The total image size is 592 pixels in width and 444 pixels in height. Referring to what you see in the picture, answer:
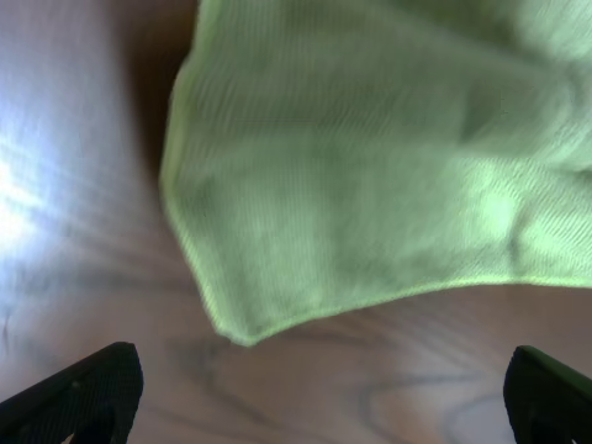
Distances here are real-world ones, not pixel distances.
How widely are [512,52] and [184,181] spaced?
0.487ft

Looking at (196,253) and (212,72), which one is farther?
(196,253)

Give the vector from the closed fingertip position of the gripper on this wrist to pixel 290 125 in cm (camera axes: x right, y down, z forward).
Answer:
(-0.7, -7.1, 6.0)

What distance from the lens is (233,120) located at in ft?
0.48

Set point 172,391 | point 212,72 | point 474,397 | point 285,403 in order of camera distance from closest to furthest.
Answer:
point 212,72
point 172,391
point 285,403
point 474,397

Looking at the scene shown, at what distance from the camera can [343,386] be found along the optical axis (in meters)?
0.24

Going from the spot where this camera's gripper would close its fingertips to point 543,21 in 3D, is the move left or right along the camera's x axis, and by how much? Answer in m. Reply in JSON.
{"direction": "right", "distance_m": 0.103}

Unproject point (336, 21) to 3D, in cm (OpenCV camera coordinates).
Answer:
(1.5, -7.2, 14.3)

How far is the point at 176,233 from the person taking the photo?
16.4 cm

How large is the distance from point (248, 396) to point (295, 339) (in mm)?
42

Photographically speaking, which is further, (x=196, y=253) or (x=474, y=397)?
(x=474, y=397)

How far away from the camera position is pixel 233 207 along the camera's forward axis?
0.17m

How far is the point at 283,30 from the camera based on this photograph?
141 millimetres

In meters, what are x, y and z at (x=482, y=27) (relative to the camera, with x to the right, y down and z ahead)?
(0.078, -0.081, 0.161)

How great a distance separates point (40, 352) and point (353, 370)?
158 millimetres

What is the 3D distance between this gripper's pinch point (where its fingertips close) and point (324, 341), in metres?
0.13

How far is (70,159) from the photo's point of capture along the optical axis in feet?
0.46

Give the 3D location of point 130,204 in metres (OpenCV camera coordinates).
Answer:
(-0.062, -0.007, 0.153)

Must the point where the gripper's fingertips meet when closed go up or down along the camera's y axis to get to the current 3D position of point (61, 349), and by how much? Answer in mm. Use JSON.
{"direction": "down", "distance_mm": 19}

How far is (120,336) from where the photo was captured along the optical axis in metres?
0.18

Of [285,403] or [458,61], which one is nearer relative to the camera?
[458,61]

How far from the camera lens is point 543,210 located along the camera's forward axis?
0.18 metres

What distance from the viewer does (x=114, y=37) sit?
128 mm

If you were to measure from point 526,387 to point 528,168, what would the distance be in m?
0.12

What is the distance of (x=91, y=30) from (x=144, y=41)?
0.01 m

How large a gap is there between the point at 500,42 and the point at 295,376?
194 mm

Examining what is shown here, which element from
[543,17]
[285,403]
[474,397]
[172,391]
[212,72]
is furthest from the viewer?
[474,397]
